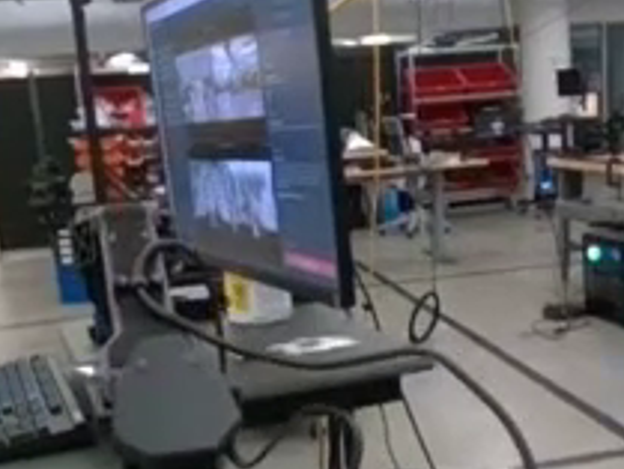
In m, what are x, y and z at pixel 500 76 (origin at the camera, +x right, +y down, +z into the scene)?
(1.291, -1.062, 6.697)

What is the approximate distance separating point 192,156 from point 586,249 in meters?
4.84

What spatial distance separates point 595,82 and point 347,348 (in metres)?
5.67

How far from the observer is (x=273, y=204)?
1.29 metres

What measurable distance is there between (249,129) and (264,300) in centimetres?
37.1

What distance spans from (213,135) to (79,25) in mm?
4951

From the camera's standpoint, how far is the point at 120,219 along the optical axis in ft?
2.42

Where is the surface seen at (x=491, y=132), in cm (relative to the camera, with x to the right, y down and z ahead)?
(125.4, -69.1, 679.5)

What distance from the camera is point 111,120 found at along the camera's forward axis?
6278mm

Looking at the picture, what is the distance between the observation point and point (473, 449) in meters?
3.97

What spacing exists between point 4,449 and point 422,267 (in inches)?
221.73

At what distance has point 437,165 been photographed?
6.78 metres

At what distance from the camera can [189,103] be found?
159.8 cm

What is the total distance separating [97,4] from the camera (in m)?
6.42

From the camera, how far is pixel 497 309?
620.3cm

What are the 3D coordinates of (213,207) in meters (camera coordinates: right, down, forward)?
(-0.151, -0.038, 1.539)

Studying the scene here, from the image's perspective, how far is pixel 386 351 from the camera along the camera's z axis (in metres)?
1.41
